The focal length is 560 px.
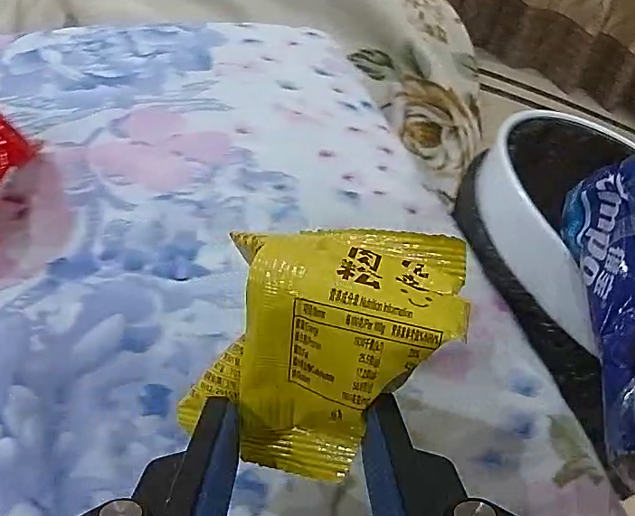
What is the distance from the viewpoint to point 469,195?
278 mm

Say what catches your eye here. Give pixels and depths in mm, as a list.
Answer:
- crinkled yellow snack wrapper (321, 334): 111 mm

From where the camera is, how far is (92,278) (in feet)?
0.652

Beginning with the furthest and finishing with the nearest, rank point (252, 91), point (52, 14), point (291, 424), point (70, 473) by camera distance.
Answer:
point (52, 14) > point (252, 91) > point (70, 473) > point (291, 424)

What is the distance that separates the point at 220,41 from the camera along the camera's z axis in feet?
1.172

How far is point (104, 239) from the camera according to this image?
0.703 feet

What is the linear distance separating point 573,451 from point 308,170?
17.8 centimetres

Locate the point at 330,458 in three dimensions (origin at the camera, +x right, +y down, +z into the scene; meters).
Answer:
(0.003, 0.044, 0.117)

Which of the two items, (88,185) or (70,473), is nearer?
(70,473)

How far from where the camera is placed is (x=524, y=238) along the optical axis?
23.1 cm

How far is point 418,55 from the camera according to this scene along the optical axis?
0.657m

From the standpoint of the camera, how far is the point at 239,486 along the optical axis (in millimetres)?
158

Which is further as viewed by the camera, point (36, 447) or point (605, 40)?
point (605, 40)

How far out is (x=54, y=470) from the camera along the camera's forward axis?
14.5 centimetres

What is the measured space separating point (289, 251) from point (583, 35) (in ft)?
6.413

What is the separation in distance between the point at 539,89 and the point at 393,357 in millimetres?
1886

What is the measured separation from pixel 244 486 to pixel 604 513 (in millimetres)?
132

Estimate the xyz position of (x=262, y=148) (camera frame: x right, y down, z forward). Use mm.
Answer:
(-28, -56, 279)
